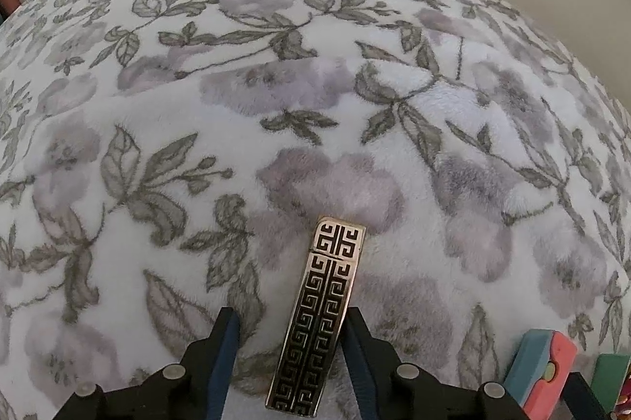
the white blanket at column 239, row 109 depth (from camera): 143 mm.
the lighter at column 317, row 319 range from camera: 113 mm.
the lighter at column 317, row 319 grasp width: 20 mm.
